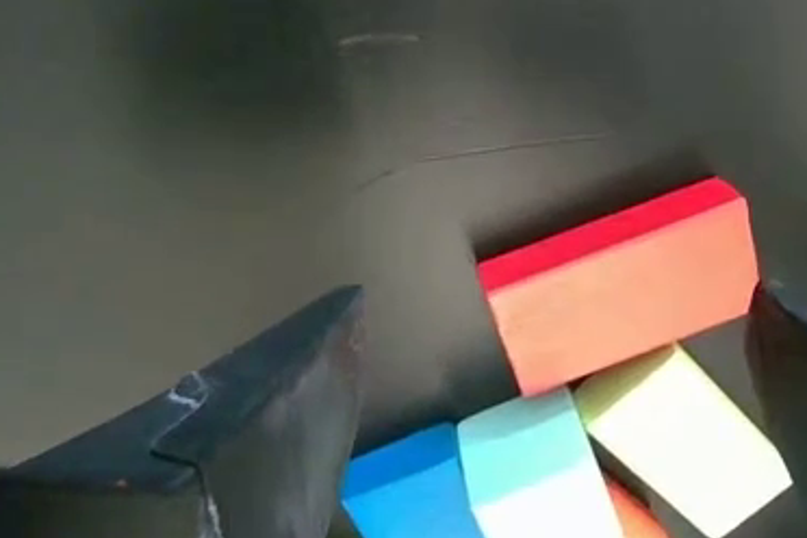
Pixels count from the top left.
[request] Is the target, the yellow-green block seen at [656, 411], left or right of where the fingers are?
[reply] right
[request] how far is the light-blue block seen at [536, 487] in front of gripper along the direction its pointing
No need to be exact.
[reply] roughly 3 cm
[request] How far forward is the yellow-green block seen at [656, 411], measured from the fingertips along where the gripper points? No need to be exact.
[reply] roughly 5 cm
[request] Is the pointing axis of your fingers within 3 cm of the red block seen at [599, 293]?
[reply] yes
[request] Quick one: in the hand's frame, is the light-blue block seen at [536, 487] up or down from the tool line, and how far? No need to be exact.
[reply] down: 6 cm
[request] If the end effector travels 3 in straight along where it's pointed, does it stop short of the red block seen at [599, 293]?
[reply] no
